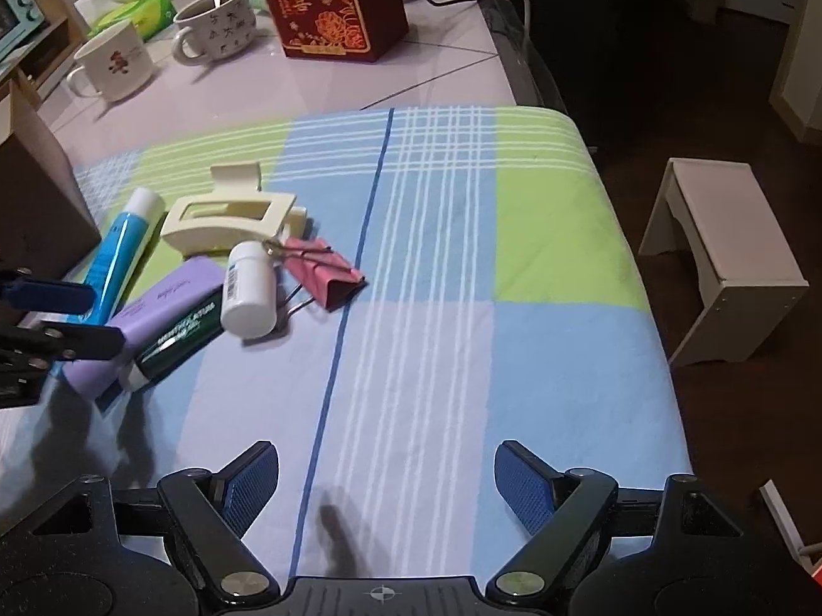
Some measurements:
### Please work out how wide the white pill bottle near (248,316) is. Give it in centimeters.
2.6 cm

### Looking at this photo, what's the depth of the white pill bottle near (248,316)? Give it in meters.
0.220 m

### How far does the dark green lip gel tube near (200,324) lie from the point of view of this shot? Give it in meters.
0.239 m

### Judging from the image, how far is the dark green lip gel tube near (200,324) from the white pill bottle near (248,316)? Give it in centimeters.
3.9 cm

